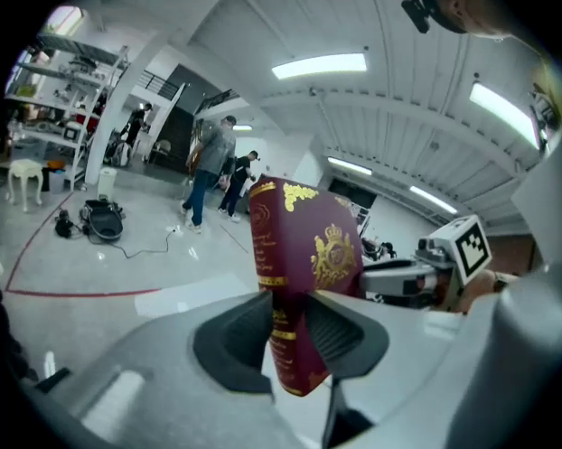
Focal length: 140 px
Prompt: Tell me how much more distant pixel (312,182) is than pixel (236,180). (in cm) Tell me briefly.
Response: 139 cm, approximately.

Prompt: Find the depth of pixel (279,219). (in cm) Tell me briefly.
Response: Pixel (279,219) sits about 11 cm away.

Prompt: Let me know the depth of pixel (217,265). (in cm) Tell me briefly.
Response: Maybe 135 cm.

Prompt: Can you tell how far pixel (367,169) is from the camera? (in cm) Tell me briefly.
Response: About 268 cm.

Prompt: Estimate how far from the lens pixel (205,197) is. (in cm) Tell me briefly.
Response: The camera is 284 cm from pixel (205,197).

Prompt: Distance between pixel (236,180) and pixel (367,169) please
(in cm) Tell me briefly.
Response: I get 290 cm.

